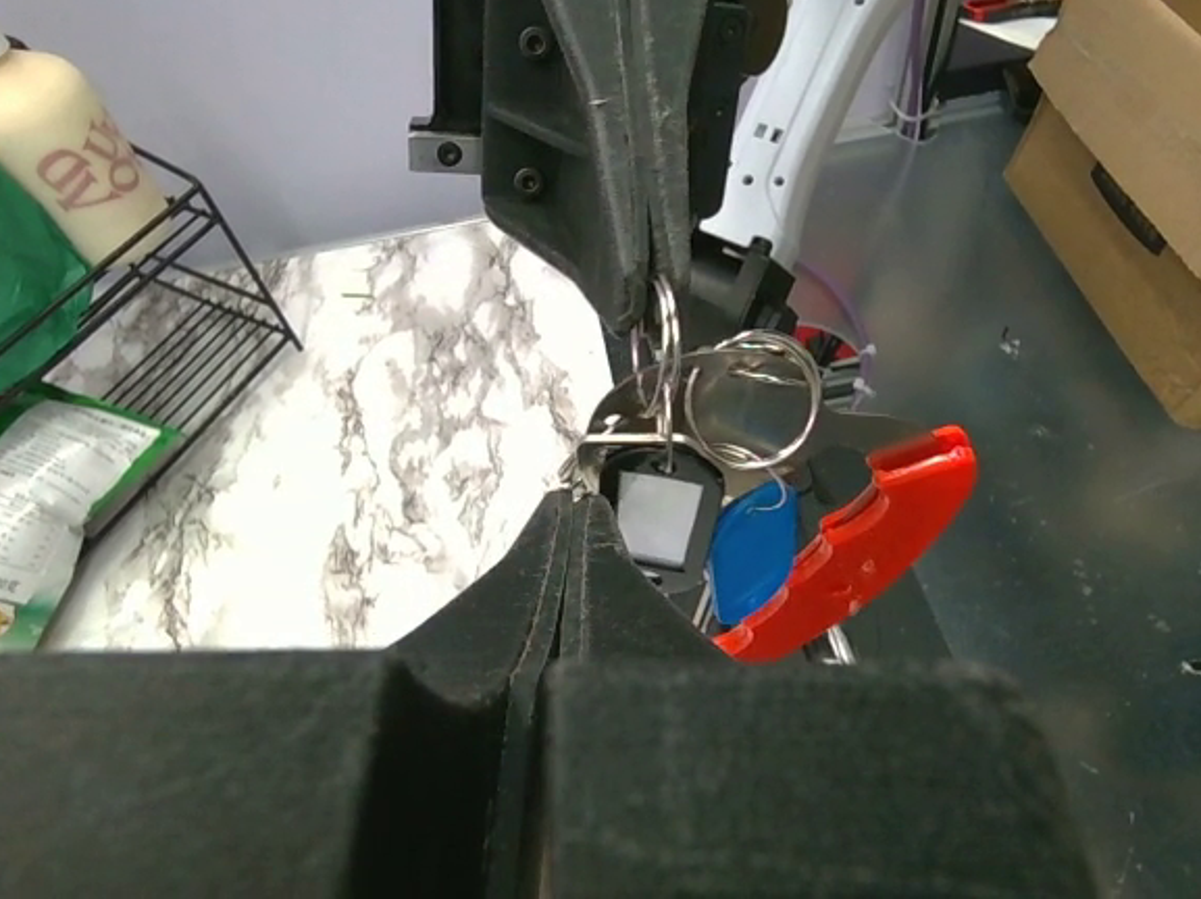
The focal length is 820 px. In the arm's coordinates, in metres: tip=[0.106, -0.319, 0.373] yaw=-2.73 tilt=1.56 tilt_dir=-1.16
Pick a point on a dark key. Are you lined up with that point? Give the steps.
Dark key: at (685, 483)
Going straight down, the gripper lands at: (674, 870)
Offset right in the image ≈ 0.020 m
Offset up in the image ≈ 0.001 m
Image right, in the arm's axes = (cos(yaw), sin(yaw)) = (cos(-2.73), sin(-2.73)) = (-0.916, -0.400)
Image up, in the arm's axes = (-sin(yaw), cos(yaw)) = (0.400, -0.916)
Move = offset right × image right + offset up × image up = 0.020 × (-0.916, -0.400) + 0.001 × (0.400, -0.916) = (-0.018, -0.009) m
New position = tip + move = (0.106, -0.319) + (-0.018, -0.009) = (0.088, -0.328) m
Distance to move = √((-0.018)² + (-0.009)²) = 0.02012 m
Lined up (within 0.02 m)? 0.02012 ≥ 0.02, so no
